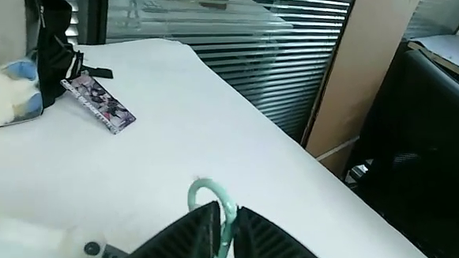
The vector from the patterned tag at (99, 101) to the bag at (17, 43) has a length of 13.0 centimetres.
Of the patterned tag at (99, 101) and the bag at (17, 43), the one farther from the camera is the patterned tag.
